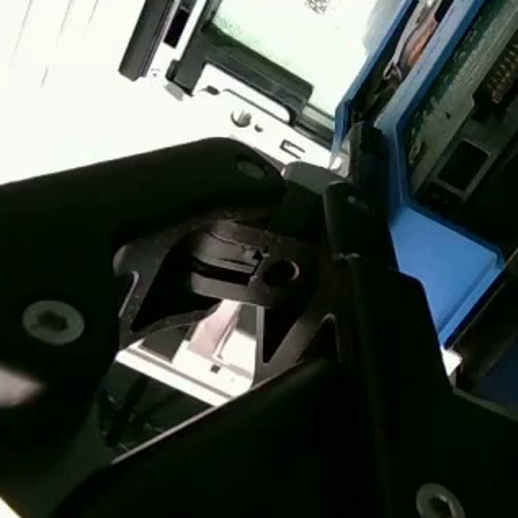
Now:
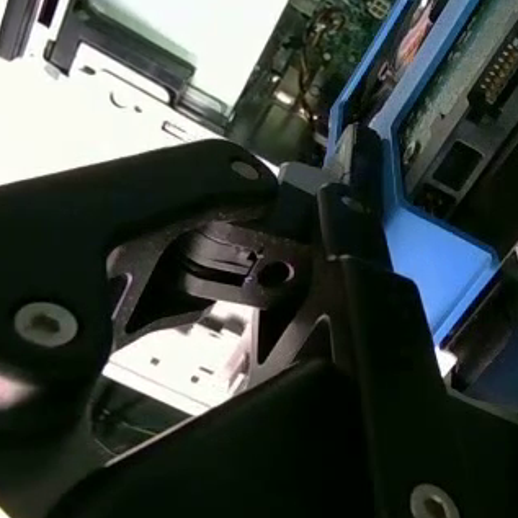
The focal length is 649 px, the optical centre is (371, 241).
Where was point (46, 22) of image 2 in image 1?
[172, 42]
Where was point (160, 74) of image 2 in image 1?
[282, 94]
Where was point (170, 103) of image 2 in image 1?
[290, 123]
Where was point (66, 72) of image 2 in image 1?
[189, 92]
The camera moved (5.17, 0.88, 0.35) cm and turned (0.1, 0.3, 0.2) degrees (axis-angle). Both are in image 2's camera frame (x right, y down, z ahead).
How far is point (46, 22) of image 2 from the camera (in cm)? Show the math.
Same point in image 1: (172, 42)
Lens distortion: small
With the camera's turn undone = (172, 42) rotated by (-0.1, -0.3, -0.2) degrees = (168, 44)
Parallax in x = 168 − 46 = 122 px
Pixels from centre = 168 − 371 = -203 px
Depth = (focal length × move right − pixels from centre × move ahead) / parallax = (649 × 5.17 − (-203) × 0.35) / 122 = (3355.33 − (-71.05)) / 122 = 3426.38 / 122 = 28.1 cm
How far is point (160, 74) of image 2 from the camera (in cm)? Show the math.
Same point in image 1: (282, 94)
Lens distortion: small
With the camera's turn undone = (282, 94) rotated by (-0.1, -0.3, -0.2) degrees = (278, 95)
Parallax in x = 278 − 160 = 118 px
Pixels from centre = 278 − 371 = -93 px
Depth = (focal length × move right − pixels from centre × move ahead) / parallax = (649 × 5.17 − (-93) × 0.35) / 118 = (3355.33 − (-32.55)) / 118 = 3387.88 / 118 = 28.7 cm
